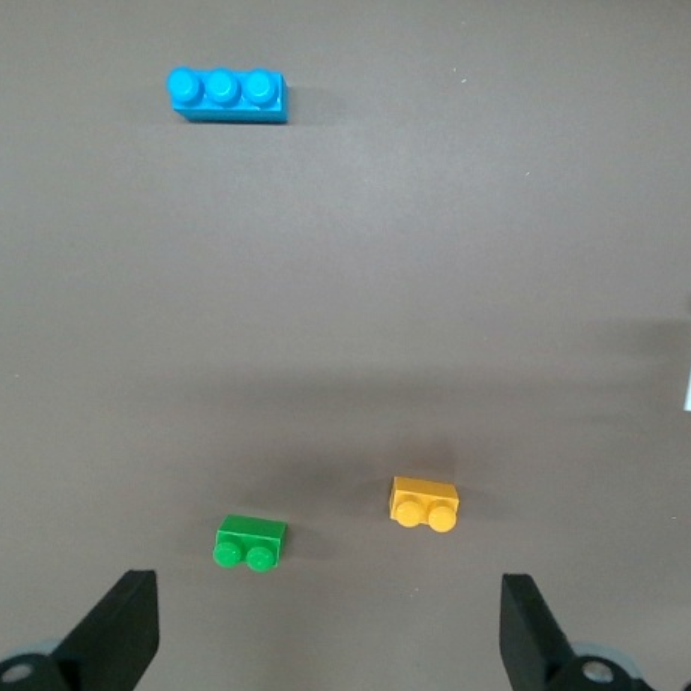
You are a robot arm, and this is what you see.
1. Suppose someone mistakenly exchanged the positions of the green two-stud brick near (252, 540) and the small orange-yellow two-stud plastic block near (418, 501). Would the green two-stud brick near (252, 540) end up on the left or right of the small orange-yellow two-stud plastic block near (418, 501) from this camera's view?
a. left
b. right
b
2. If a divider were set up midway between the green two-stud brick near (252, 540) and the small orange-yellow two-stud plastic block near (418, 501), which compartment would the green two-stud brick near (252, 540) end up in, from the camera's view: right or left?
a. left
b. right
a
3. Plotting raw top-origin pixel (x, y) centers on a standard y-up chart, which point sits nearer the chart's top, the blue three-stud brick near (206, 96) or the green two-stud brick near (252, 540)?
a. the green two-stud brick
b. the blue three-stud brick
a
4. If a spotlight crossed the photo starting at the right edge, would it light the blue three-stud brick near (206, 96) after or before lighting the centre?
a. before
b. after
b
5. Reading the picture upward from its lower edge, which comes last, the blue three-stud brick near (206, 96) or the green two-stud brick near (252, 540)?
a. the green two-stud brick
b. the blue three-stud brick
b
